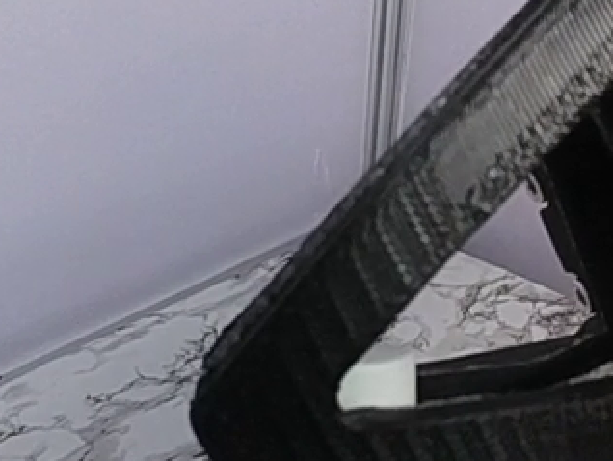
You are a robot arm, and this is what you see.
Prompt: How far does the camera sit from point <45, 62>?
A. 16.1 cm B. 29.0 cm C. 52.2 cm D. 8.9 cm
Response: C.

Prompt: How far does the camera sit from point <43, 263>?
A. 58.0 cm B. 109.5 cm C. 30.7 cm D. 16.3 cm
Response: A.

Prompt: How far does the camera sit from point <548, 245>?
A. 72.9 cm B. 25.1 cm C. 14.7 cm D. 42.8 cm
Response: A.

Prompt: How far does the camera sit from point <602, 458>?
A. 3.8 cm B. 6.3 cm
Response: B.

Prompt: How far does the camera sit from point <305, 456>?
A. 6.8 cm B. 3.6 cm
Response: A.

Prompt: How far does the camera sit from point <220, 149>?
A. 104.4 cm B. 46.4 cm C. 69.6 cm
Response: C.

